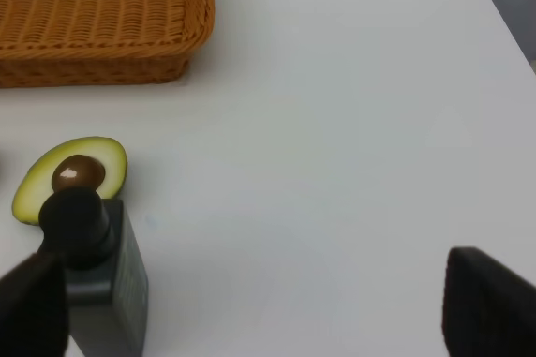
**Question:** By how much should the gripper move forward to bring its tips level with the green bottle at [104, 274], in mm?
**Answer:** Approx. 154 millimeters.

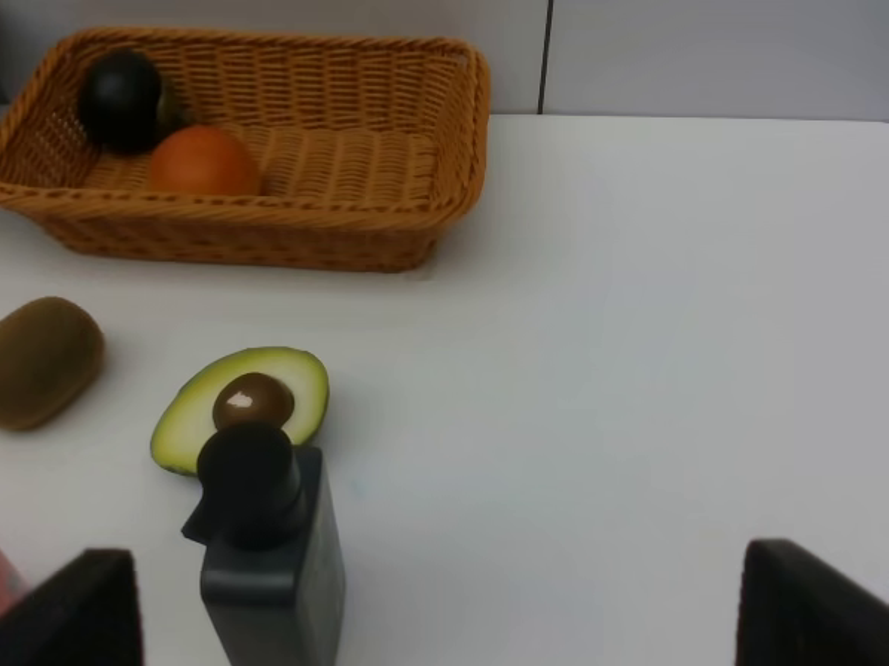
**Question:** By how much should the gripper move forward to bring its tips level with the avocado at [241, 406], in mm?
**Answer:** Approx. 289 millimeters.

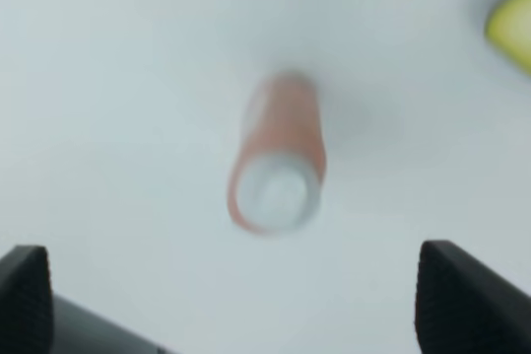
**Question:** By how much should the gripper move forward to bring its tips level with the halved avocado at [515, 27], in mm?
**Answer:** Approx. 151 millimeters.

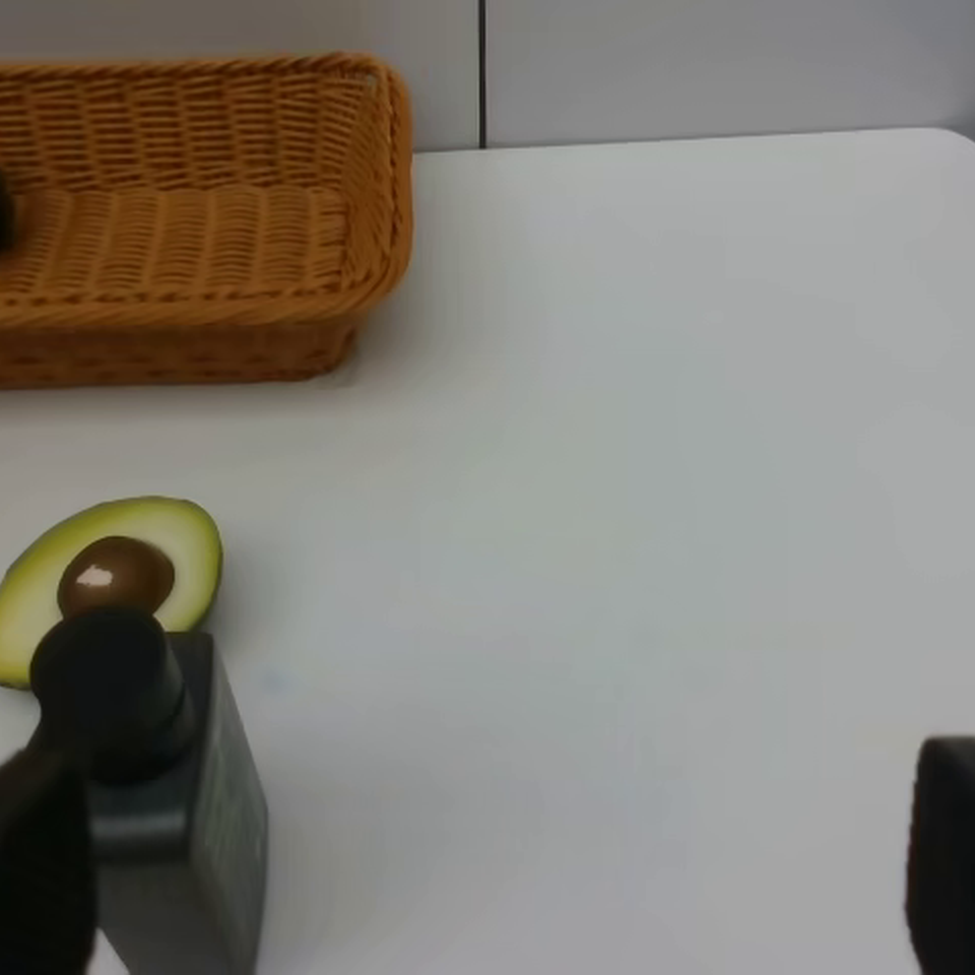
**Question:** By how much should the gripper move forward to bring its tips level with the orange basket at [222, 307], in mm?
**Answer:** Approx. 375 millimeters.

